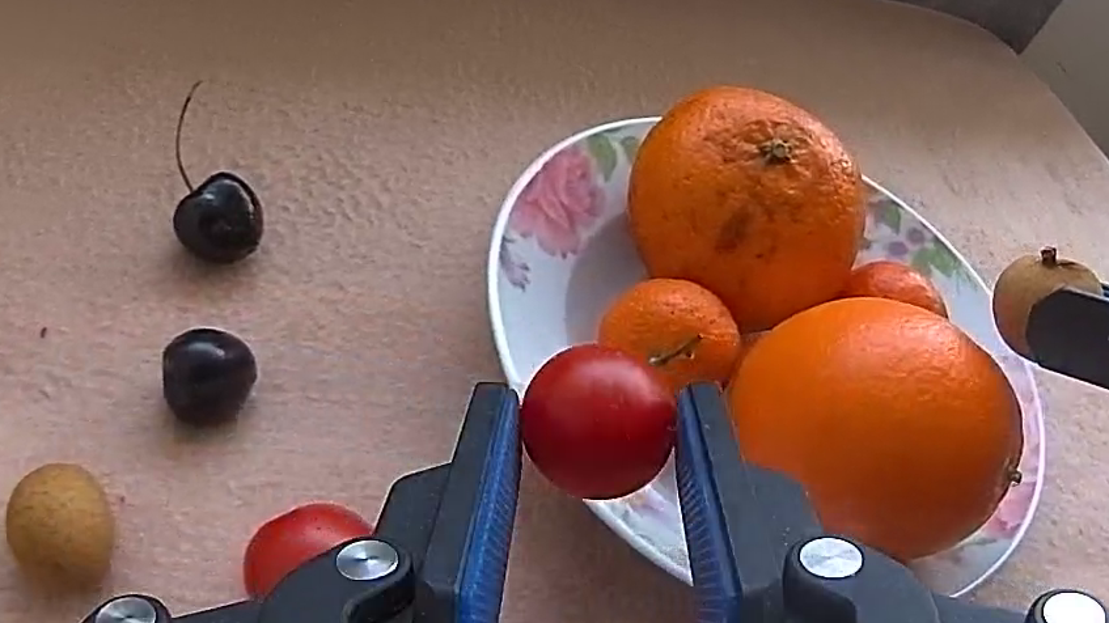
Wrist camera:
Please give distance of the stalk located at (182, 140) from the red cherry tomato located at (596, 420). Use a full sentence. distance from the stalk to the red cherry tomato is roughly 184 millimetres
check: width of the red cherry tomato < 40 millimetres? Yep
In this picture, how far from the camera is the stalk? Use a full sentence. The stalk lies at roughly 233 millimetres from the camera.
